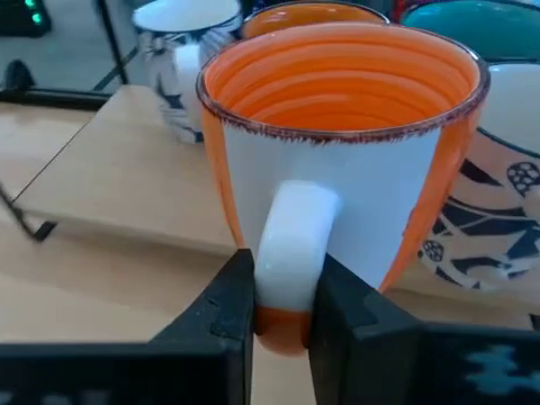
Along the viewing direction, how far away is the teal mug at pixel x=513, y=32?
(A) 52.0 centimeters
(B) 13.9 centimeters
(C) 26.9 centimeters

C

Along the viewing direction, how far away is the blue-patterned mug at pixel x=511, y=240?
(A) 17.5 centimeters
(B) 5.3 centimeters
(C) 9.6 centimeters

A

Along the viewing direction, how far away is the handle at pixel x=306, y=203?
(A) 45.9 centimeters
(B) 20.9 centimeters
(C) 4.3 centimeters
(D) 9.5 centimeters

D

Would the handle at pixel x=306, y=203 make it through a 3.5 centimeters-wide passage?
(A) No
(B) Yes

B

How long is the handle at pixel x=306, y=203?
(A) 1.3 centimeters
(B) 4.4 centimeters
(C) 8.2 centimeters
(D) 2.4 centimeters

B

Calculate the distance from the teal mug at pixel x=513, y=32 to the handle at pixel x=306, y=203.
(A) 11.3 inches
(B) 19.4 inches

A

